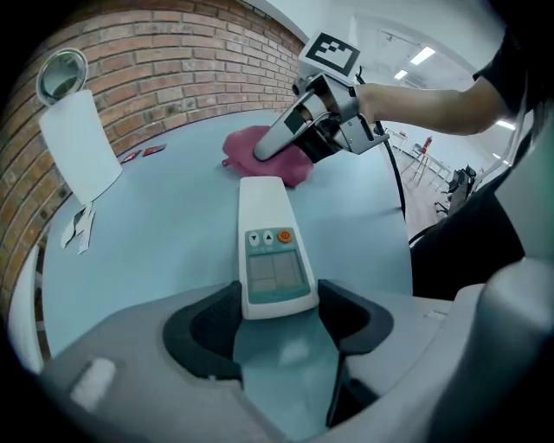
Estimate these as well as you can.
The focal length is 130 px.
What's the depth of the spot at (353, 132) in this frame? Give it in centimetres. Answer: Around 13.3 cm
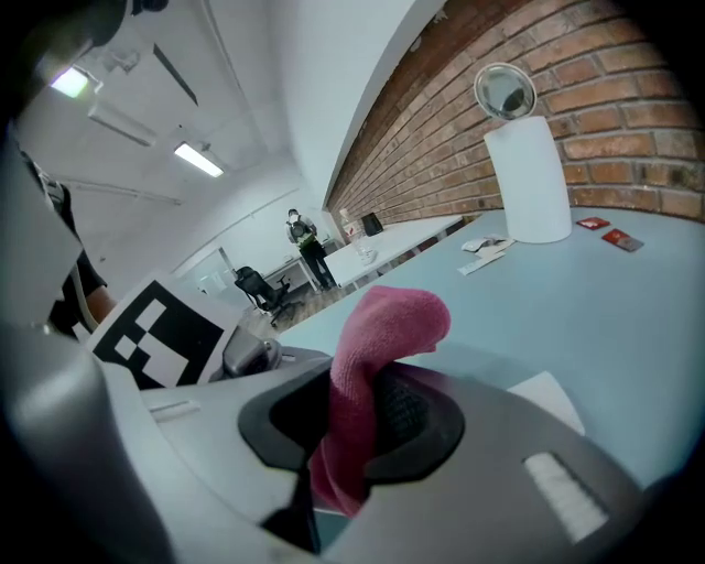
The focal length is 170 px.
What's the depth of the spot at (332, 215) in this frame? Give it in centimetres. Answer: Around 354.1 cm
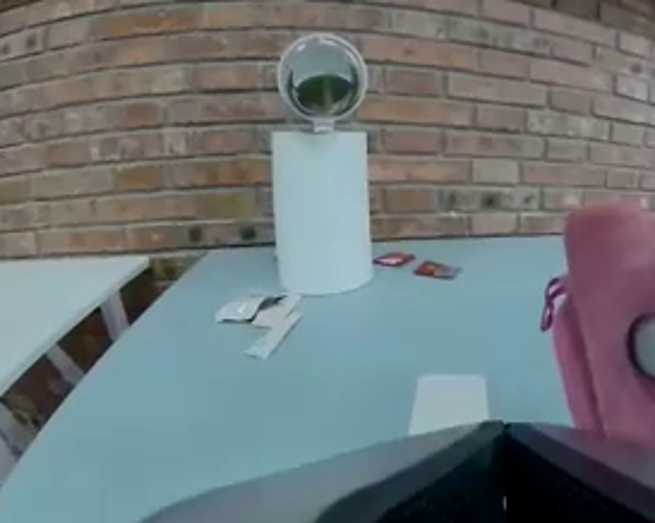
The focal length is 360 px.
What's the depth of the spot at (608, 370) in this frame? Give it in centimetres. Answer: Around 10.0 cm
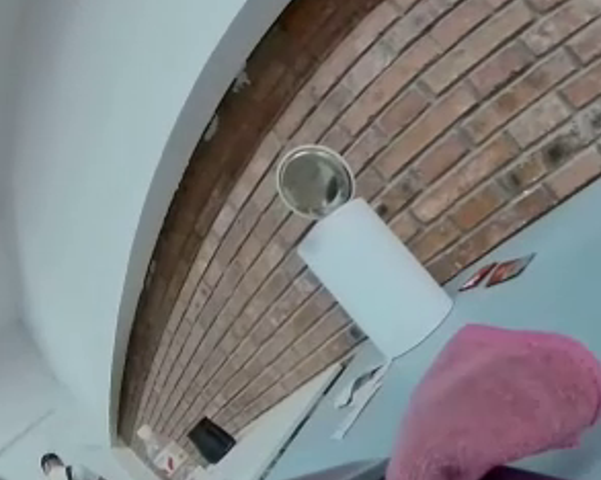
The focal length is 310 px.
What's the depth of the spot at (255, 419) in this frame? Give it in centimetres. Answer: Around 118.6 cm
